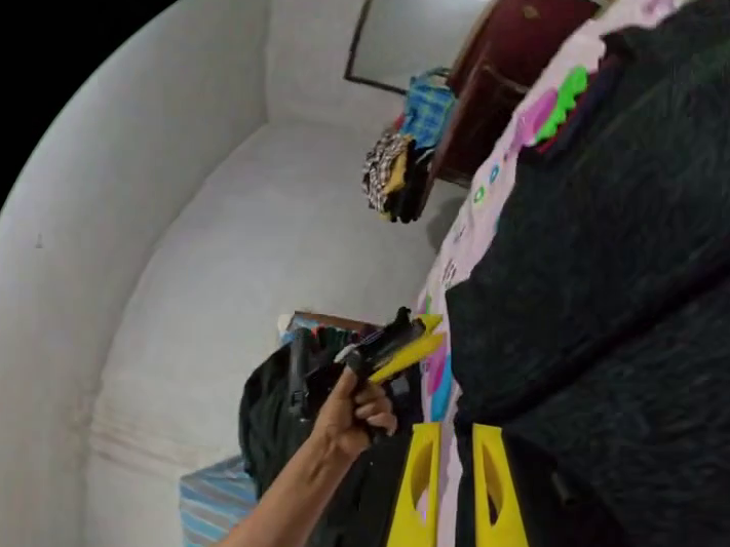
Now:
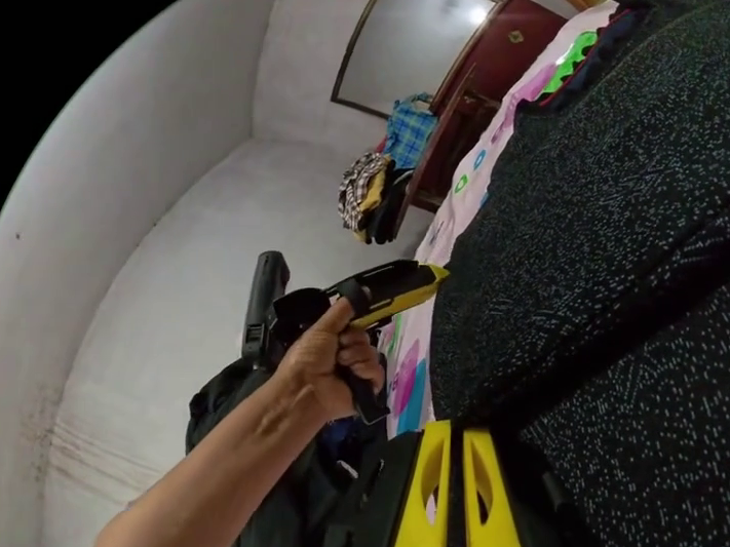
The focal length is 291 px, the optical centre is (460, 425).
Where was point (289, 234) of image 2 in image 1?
[313, 215]
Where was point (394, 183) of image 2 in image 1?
[416, 163]
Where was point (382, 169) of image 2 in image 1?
[403, 151]
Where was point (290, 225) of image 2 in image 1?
[314, 206]
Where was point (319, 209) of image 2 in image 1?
[343, 189]
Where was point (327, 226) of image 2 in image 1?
[351, 205]
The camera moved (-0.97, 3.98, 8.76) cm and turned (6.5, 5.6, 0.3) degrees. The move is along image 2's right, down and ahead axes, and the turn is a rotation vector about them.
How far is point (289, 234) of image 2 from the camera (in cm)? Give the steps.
Match in image 1: (313, 215)
Lens distortion: too large to triangulate
Estimated depth ≈ 182.9 cm
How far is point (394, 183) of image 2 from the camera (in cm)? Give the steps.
Match in image 1: (416, 163)
Lens distortion: too large to triangulate
Estimated depth ≈ 140.6 cm
